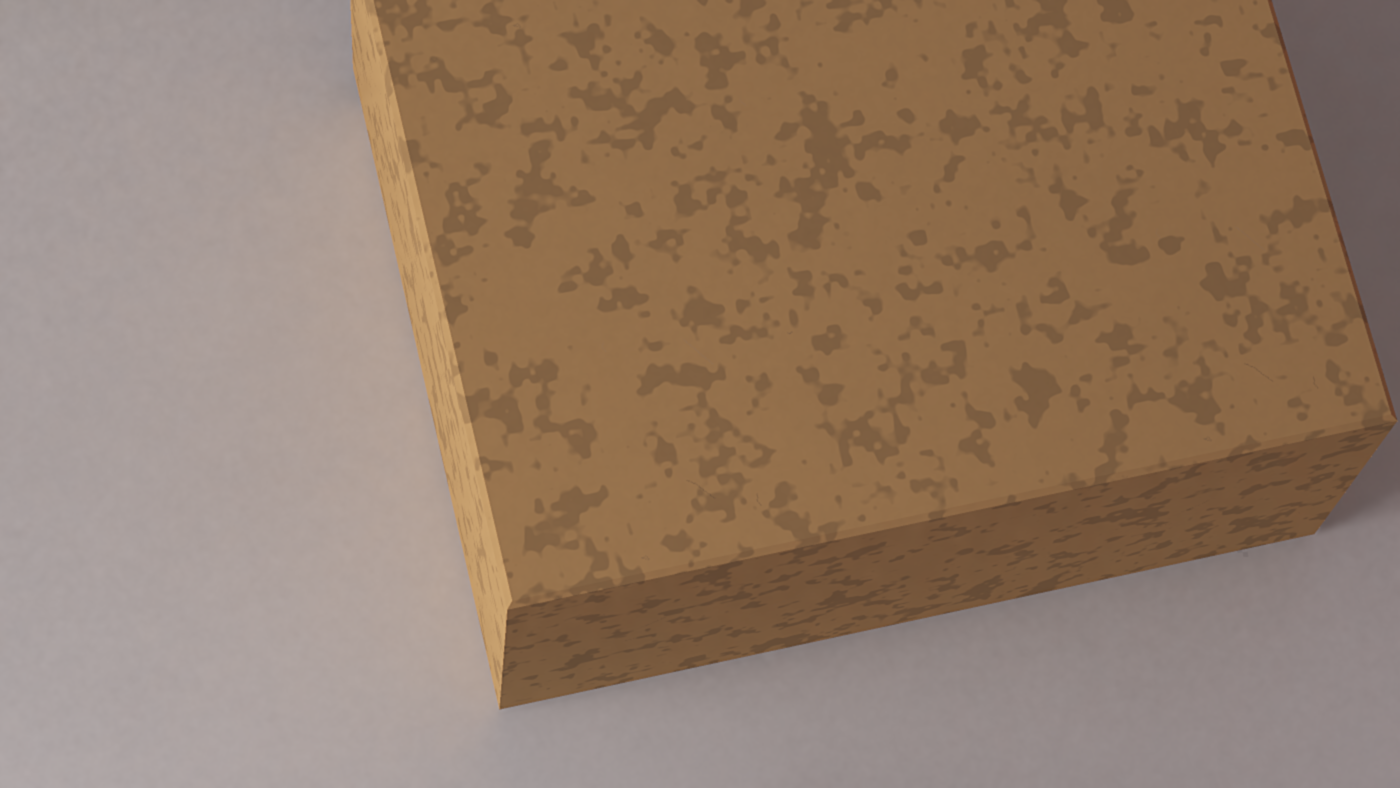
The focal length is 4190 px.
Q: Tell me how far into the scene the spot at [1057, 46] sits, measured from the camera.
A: 0.547 m
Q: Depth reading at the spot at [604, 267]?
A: 0.533 m
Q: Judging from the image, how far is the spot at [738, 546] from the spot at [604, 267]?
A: 0.040 m
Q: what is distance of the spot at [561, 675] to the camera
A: 0.558 m
